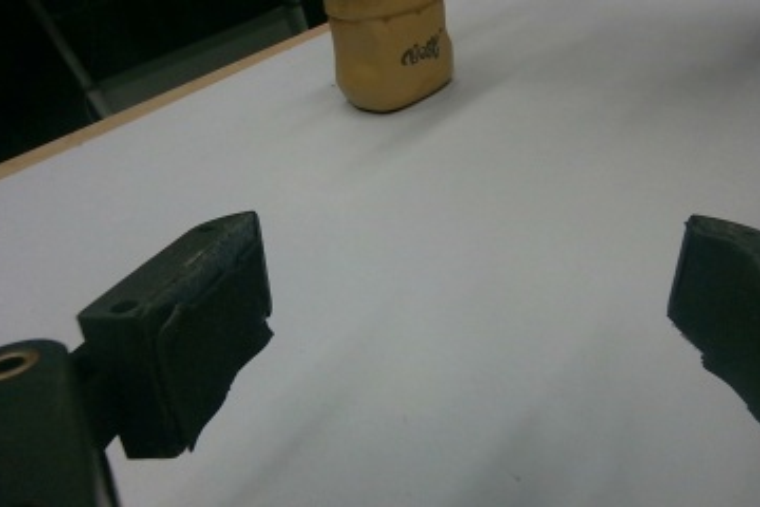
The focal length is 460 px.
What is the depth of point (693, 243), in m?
0.09
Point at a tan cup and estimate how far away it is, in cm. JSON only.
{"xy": [389, 32], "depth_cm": 28.0}
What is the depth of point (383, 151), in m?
0.28
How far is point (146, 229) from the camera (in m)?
0.25
